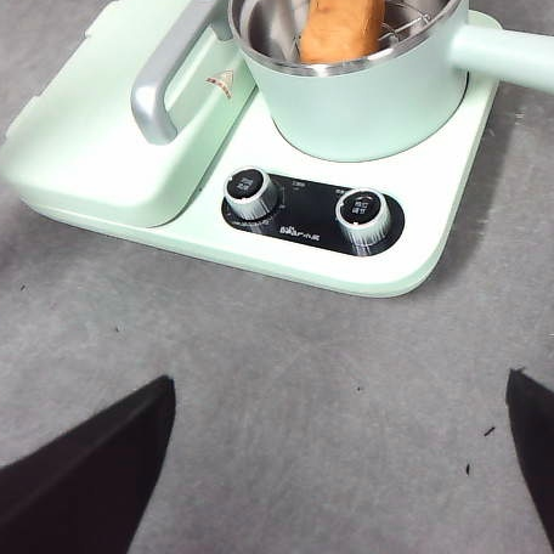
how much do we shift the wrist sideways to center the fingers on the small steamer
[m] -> Right 0.009 metres
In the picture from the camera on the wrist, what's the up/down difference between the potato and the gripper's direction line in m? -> Up 0.091 metres
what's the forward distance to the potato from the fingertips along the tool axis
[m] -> 0.281 metres
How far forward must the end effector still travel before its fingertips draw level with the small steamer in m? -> 0.246 metres
